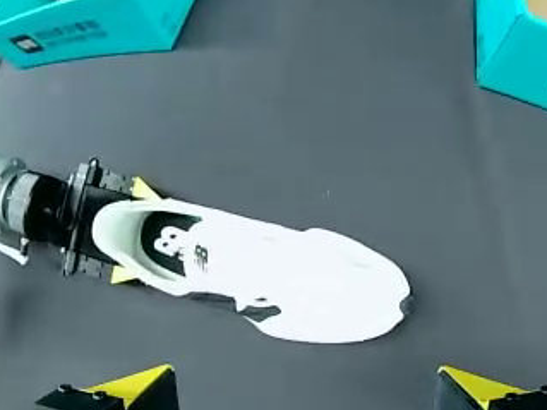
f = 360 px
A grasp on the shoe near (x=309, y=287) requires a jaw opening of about 8.4 centimeters.
